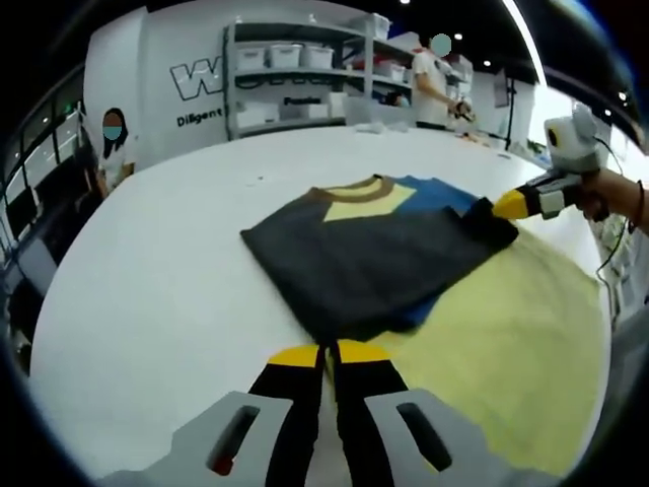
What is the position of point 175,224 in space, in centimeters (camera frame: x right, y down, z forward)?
(-20.9, -2.5, 24.0)

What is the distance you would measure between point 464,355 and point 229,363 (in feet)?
0.49

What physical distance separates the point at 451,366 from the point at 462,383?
14 mm

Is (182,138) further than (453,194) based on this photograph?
Yes

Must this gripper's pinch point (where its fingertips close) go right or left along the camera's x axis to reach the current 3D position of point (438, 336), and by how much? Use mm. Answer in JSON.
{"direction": "right", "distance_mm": 76}

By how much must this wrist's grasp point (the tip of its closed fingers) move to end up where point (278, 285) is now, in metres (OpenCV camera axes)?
(-0.036, -0.018, 0.034)

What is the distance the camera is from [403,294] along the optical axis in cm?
14.5

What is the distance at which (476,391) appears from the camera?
84 mm

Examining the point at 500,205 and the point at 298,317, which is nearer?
the point at 298,317

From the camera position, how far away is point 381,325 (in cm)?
12.9

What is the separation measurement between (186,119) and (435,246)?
257.7 centimetres

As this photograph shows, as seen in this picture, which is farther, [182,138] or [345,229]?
[182,138]

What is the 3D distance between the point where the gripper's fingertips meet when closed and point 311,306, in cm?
1.8

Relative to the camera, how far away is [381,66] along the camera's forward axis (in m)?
2.11

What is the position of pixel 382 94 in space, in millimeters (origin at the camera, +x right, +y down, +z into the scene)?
(768, -2114, 2481)

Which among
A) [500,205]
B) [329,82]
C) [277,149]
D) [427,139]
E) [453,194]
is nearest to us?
[500,205]

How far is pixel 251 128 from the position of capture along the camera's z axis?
1646mm

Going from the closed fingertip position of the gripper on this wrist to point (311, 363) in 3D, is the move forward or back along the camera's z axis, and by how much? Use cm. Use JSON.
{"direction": "back", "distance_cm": 4.1}

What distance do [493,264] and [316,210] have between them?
0.21m

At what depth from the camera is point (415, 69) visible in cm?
123.3

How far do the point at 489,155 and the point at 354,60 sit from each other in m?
2.61

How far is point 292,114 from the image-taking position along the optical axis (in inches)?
91.37

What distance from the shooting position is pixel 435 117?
1378mm

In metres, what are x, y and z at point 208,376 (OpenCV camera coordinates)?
(-0.074, 0.082, 0.098)

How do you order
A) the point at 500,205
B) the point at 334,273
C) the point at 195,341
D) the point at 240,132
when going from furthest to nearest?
the point at 240,132, the point at 500,205, the point at 334,273, the point at 195,341

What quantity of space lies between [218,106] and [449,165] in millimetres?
2418

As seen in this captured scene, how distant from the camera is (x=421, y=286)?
15.2cm
